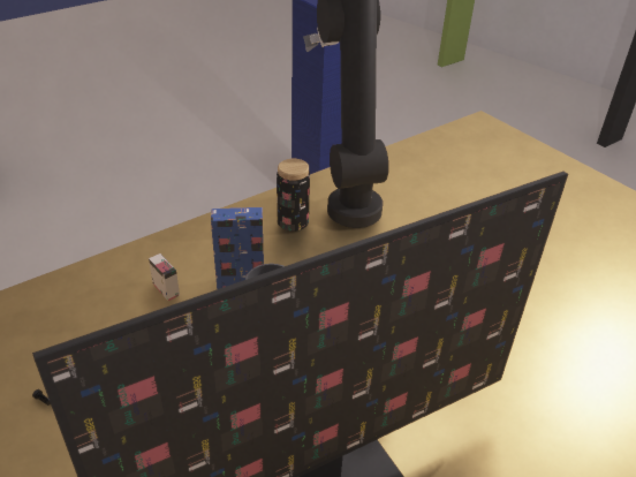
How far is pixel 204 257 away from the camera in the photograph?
1.318m

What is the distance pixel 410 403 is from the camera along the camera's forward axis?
891 millimetres

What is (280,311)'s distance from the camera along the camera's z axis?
64.1cm

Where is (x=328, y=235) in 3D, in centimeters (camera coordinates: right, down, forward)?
(2.3, -0.6, 138.7)

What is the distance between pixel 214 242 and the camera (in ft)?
3.806

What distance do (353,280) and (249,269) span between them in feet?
1.841

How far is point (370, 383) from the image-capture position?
2.646ft

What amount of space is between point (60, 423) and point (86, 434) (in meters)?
0.035

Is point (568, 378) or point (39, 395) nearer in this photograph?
point (39, 395)

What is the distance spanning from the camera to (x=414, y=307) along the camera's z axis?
0.758 metres

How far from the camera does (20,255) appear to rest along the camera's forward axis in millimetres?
2705

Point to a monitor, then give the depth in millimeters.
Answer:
[298,375], 720 millimeters

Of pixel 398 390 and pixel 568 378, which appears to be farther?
pixel 568 378

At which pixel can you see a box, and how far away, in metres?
[236,243], 1.167 metres

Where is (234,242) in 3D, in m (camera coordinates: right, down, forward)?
(-0.152, 0.008, 1.165)

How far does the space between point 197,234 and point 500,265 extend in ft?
2.465

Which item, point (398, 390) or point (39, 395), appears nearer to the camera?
point (398, 390)

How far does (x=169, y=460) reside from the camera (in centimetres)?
68.9

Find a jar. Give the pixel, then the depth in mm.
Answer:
(293, 195), 1327 mm

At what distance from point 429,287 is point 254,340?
22.3 cm
